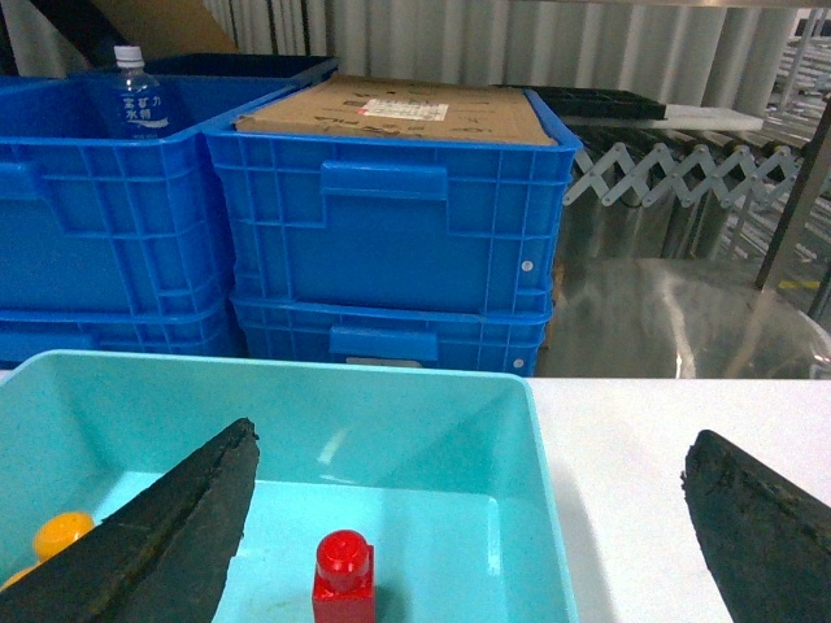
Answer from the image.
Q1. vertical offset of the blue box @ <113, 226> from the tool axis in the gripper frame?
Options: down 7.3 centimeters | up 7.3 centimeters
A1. down 7.3 centimeters

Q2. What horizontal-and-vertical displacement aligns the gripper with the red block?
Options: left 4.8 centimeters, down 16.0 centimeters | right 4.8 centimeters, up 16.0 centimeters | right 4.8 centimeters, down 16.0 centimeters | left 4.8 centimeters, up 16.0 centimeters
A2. left 4.8 centimeters, down 16.0 centimeters

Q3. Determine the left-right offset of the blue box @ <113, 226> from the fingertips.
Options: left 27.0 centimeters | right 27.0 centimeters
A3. left 27.0 centimeters

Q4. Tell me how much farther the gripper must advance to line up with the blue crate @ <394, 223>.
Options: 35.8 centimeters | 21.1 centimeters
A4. 35.8 centimeters

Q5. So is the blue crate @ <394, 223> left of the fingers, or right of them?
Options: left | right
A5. left

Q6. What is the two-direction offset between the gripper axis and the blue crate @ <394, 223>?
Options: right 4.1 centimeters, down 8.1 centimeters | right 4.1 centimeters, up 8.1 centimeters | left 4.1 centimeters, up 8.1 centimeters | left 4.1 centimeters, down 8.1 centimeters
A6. left 4.1 centimeters, down 8.1 centimeters

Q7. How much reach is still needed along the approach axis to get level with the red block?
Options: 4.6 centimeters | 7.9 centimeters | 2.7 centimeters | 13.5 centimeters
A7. 7.9 centimeters

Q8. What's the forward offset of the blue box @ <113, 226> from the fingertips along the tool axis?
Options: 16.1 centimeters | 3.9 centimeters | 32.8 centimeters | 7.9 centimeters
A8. 32.8 centimeters

